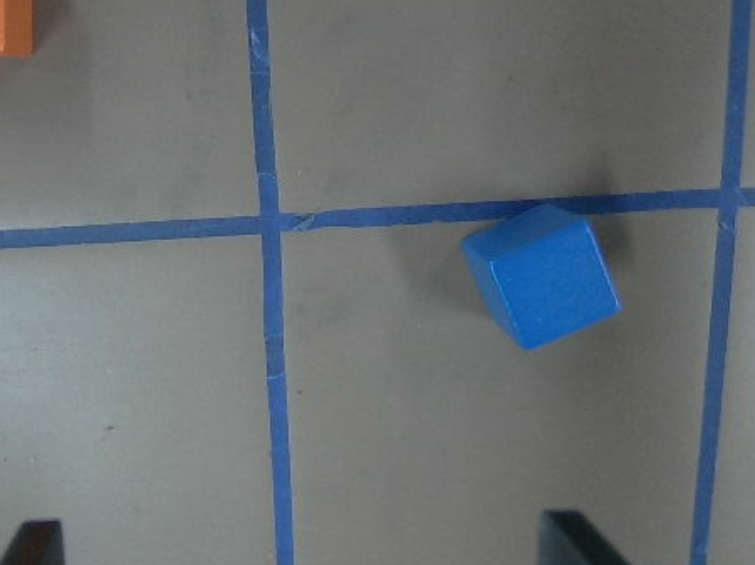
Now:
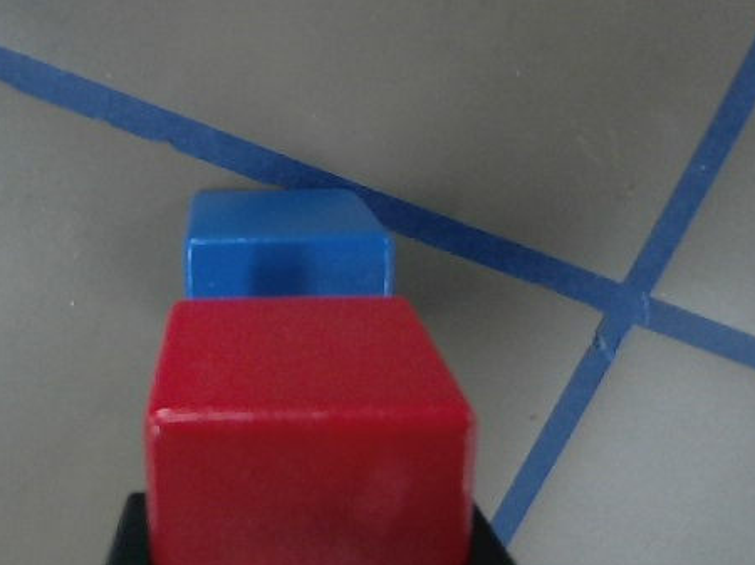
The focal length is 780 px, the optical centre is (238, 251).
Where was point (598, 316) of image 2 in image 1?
[714, 211]
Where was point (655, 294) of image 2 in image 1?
[742, 185]
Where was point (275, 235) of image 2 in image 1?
[529, 242]
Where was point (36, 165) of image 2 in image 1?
[374, 261]
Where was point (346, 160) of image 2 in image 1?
[535, 189]
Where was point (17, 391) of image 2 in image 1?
[406, 385]
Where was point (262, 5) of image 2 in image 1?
[459, 133]
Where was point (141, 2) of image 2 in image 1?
[398, 158]
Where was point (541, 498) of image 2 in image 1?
[732, 330]
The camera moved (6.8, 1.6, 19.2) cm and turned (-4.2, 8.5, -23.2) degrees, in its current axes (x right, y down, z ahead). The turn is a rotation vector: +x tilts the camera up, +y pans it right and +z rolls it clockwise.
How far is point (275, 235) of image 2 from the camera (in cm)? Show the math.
Match in image 1: (529, 242)
Lens distortion: small
Without the rotation = (529, 242) rotated by (4.2, -8.5, 23.2) degrees = (398, 276)
Shift in x = 398 - 275 = 123 px
Pixels from centre = 398 - 238 = 160 px
Depth = (focal length * move right - pixels from centre * move ahead) / shift = (780 * 6.8 - 160 * 19.2) / 123 = (5304 - 3072) / 123 = 2232 / 123 = 18.1 cm
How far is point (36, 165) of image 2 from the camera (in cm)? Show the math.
Match in image 1: (374, 261)
Lens distortion: small
Without the rotation = (374, 261) rotated by (4.2, -8.5, 23.2) degrees = (257, 235)
Shift in x = 257 - 36 = 221 px
Pixels from centre = 257 - 238 = 19 px
Depth = (focal length * move right - pixels from centre * move ahead) / shift = (780 * 6.8 - 19 * 19.2) / 221 = (5304 - 364.8) / 221 = 4939.2 / 221 = 22.3 cm
